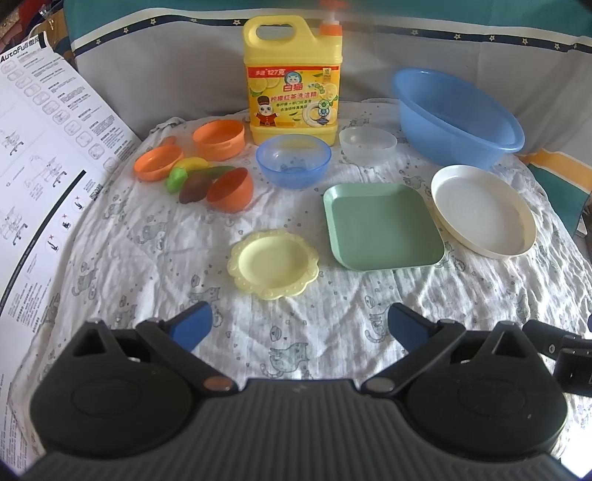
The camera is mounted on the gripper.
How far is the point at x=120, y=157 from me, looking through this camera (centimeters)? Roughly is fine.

about 51 cm

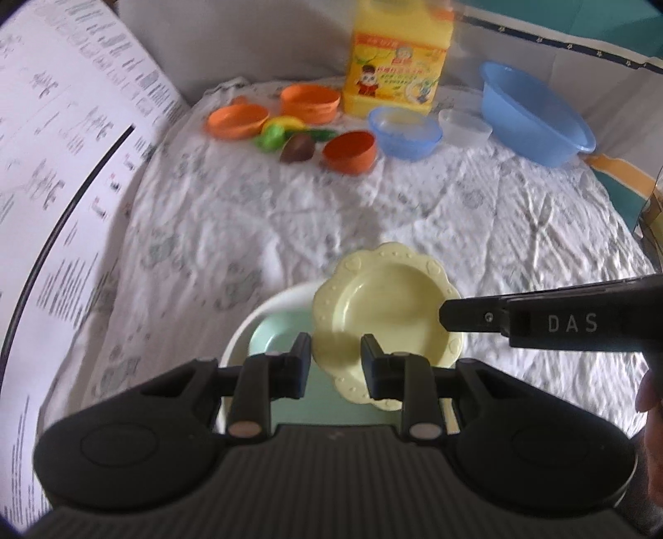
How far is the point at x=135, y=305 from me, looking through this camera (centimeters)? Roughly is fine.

about 24 cm

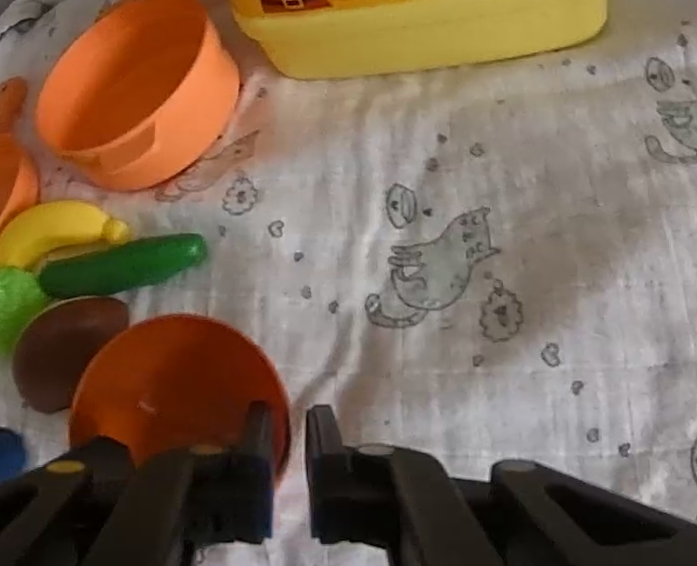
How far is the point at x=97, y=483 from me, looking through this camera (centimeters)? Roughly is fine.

about 9 cm

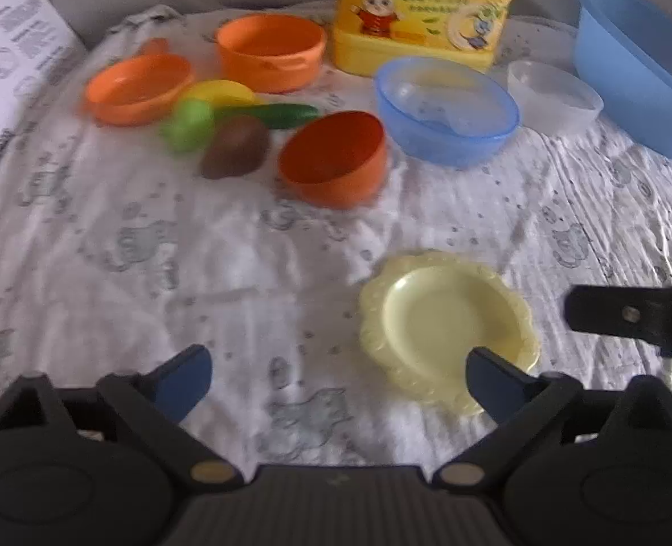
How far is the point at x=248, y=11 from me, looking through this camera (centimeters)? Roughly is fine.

about 40 cm

